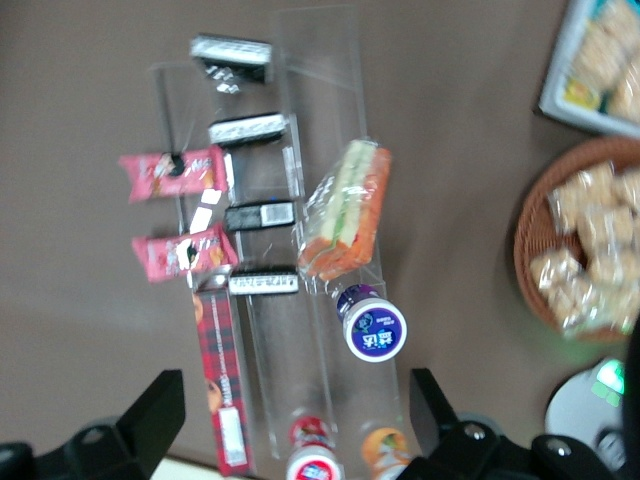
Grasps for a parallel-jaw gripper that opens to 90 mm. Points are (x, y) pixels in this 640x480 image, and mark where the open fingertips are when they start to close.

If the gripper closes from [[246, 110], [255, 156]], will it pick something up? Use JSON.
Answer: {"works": true}

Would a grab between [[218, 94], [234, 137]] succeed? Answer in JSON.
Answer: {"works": false, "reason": "finger_hits_object"}

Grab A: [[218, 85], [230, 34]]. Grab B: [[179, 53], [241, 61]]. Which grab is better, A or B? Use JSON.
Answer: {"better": "A", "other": "finger_hits_object"}

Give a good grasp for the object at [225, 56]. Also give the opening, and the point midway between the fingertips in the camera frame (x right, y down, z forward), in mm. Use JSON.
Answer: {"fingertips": [[239, 32], [240, 91]], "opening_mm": 61, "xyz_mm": [-91, -191, 410]}

